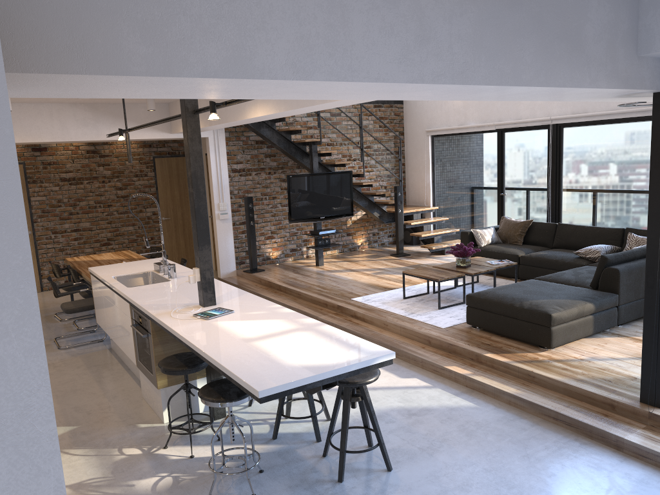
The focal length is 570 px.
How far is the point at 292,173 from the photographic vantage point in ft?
32.1

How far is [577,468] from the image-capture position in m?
3.51

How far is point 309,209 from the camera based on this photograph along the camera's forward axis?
896cm

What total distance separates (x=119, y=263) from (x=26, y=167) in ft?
11.8

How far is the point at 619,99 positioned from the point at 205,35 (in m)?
3.23

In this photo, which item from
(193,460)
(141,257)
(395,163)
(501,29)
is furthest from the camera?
(395,163)

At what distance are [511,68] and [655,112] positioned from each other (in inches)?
57.3

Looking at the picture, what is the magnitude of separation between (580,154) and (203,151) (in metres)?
6.25

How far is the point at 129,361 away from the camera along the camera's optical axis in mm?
5634

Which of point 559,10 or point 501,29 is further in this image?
point 559,10

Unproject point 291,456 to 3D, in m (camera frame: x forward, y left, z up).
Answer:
(3.85, 0.26, -1.34)

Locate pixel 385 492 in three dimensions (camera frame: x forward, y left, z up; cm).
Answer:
(337, -33, -140)

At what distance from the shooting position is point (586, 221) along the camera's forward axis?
8.09 m

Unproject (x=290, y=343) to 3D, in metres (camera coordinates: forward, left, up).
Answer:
(3.34, 0.23, -0.51)

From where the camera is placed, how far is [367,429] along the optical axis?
12.5 ft

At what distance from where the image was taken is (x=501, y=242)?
8.38m

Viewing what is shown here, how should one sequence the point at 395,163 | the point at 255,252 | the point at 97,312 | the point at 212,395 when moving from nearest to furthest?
1. the point at 212,395
2. the point at 97,312
3. the point at 255,252
4. the point at 395,163

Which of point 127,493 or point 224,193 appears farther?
point 224,193

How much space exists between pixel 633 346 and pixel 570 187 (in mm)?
3813

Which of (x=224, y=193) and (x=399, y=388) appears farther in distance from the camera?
(x=224, y=193)

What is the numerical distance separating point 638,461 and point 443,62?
2769mm

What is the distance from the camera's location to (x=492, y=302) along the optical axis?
5405 mm

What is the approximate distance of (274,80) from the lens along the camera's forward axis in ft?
6.76
